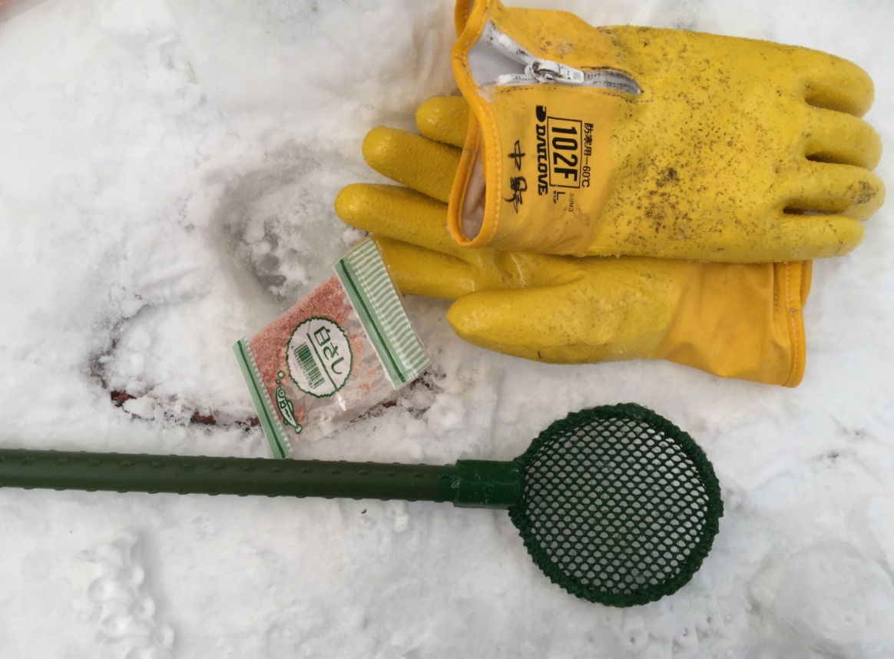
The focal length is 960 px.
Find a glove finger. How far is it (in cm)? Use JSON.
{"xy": [396, 214], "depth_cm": 56.7}
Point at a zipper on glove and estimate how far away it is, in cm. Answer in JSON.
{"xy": [536, 67], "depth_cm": 52.0}
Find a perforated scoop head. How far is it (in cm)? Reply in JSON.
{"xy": [617, 505], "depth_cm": 56.8}
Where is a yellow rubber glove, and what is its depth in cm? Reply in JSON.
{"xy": [567, 287], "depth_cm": 54.9}
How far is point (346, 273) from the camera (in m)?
0.584
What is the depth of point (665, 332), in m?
0.569
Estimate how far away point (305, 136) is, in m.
0.604
